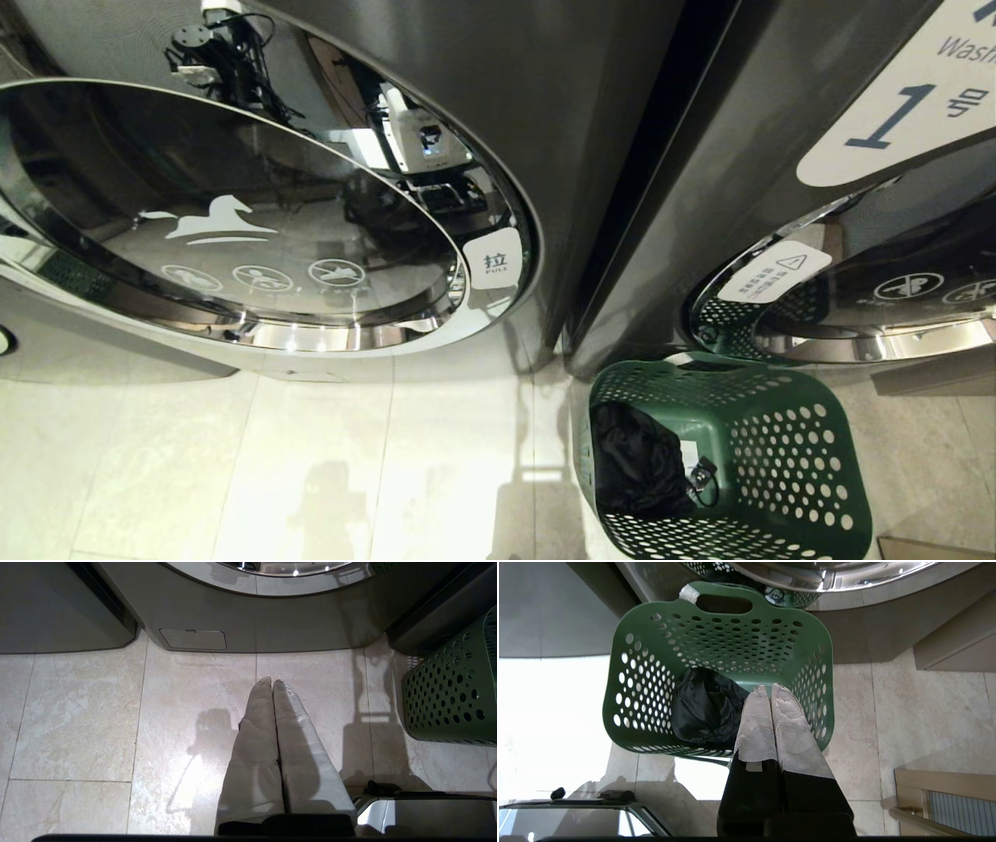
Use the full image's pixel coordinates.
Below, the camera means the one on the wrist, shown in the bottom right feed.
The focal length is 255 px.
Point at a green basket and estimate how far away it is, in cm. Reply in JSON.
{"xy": [732, 643], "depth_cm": 56.7}
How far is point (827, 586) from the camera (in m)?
0.393
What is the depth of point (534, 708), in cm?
72.9
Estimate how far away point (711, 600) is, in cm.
43.4
